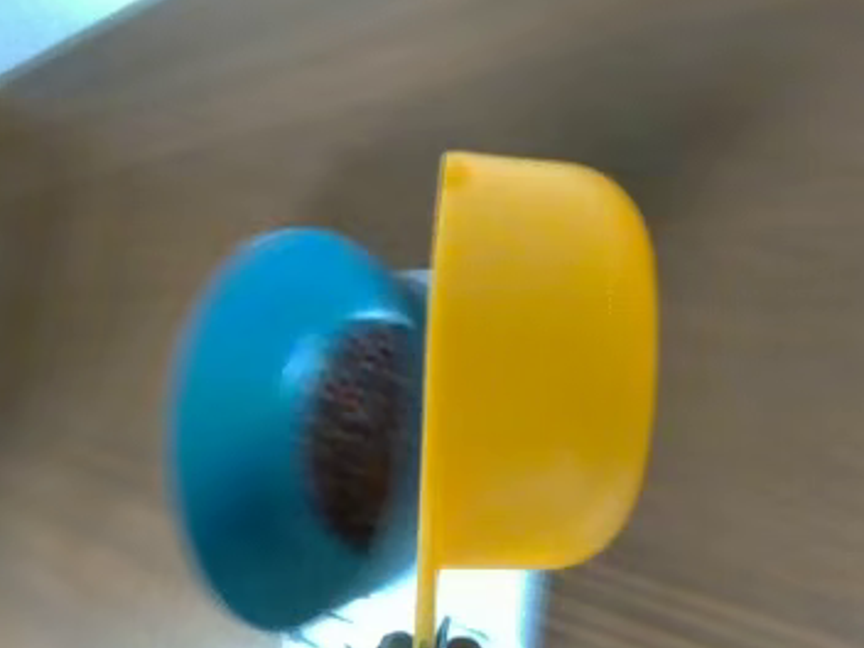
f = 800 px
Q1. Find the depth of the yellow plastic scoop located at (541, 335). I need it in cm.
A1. 10.2

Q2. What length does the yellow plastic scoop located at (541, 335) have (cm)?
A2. 5.8

